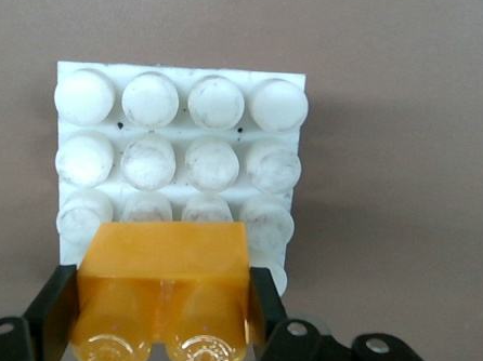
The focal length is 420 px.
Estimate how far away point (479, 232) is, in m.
0.252
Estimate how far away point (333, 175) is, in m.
0.238
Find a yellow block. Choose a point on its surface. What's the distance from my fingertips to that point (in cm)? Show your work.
Where the fingertips would meet: at (163, 286), depth ≈ 16.4 cm
Yellow block: at (162, 270), depth ≈ 14.6 cm
Ahead = object depth - fingertip depth = 14.6 - 16.4 = -1.8 cm
Right of the fingertips ≈ 0.1 cm
Down from the fingertips ≈ -1.2 cm
Distance = sqrt(ahead^2 + right^2 + down^2) = sqrt((-1.8)^2 + 0.1^2 + (-1.2)^2) = 2.2 cm
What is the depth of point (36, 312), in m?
0.122
